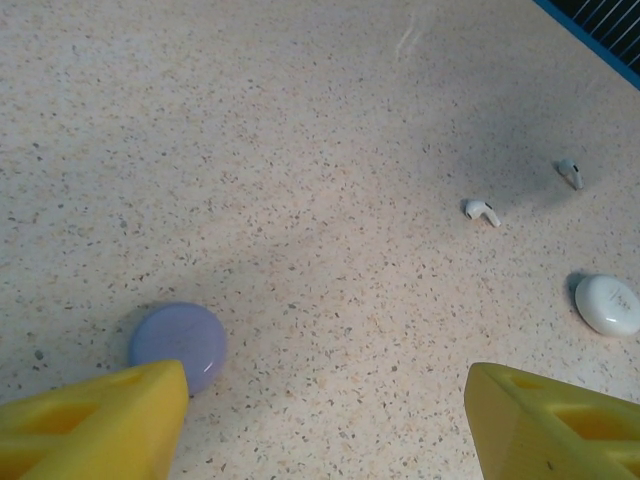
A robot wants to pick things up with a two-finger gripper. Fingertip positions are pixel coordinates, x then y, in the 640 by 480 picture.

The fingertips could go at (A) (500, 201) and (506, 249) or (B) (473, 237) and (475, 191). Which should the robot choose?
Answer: B

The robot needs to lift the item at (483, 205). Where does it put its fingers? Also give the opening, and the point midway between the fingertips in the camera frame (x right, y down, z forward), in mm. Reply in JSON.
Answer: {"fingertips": [[475, 193], [482, 235]], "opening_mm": 42, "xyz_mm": [132, -21, 322]}

